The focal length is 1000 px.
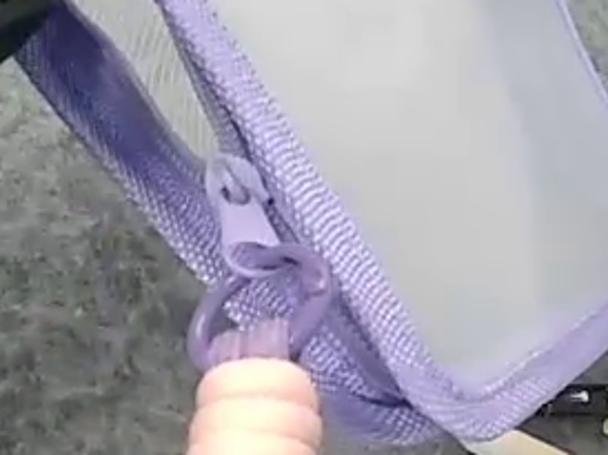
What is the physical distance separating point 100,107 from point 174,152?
15 millimetres

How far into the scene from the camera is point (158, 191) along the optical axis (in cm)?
18.0

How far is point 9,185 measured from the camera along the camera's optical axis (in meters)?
0.289

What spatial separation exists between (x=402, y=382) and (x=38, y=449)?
137 mm

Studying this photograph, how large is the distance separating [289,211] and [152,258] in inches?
5.48

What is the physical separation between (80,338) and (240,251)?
0.438ft

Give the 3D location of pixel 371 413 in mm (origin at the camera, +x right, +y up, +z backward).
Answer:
(12, -33, -175)

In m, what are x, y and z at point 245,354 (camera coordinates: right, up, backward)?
(-0.009, -0.018, -0.144)

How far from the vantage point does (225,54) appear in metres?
0.162

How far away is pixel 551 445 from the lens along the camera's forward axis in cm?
29.5

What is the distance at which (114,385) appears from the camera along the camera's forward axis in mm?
273

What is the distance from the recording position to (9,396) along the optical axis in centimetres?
26.6

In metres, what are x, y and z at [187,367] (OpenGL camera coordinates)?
(-0.033, -0.039, -0.280)

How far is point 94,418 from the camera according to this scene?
26.8cm

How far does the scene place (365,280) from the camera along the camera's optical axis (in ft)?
0.521

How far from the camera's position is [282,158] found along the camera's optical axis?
0.520 ft
